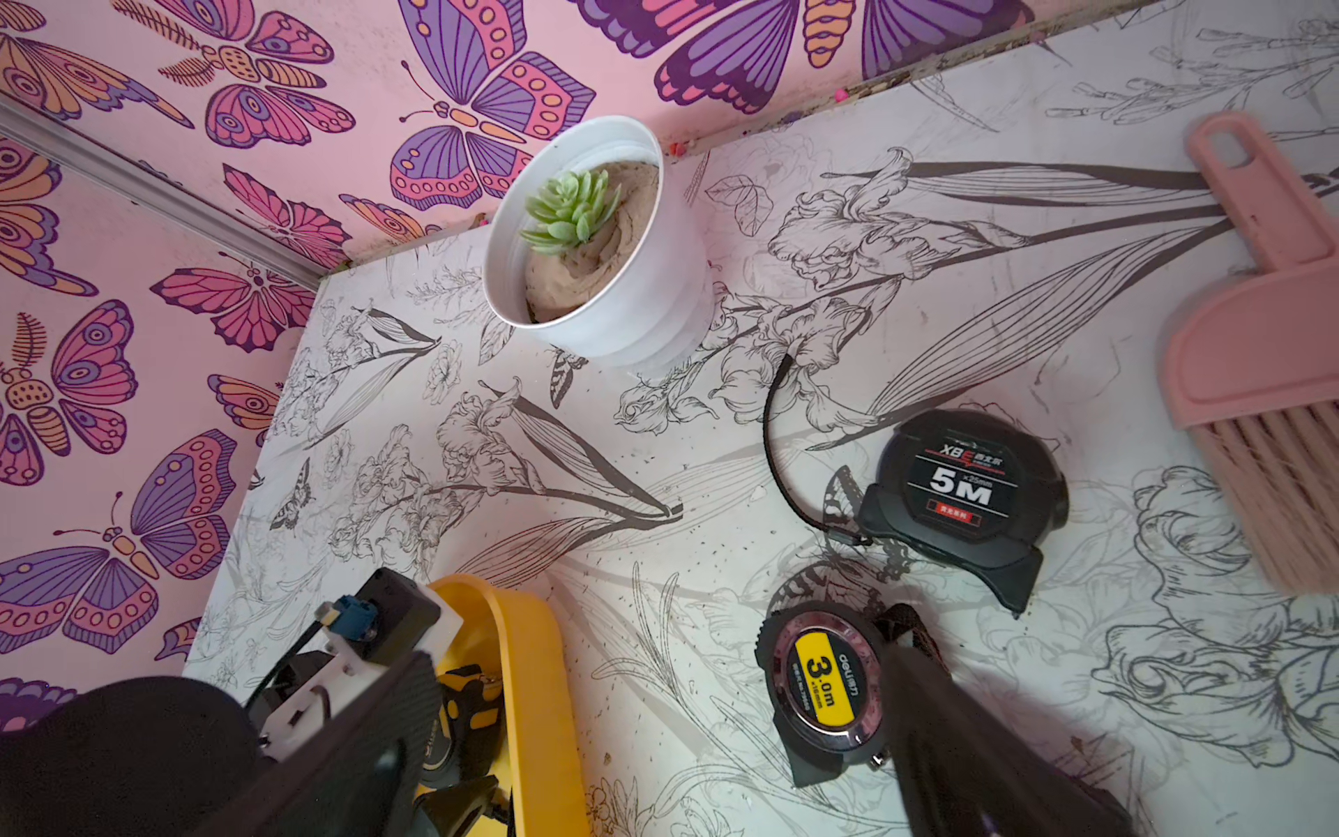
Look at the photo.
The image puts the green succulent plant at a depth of 25.6cm.
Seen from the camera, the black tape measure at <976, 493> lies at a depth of 19.5cm.
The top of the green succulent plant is 12.5cm above the tabletop.
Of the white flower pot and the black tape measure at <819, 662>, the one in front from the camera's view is the black tape measure.
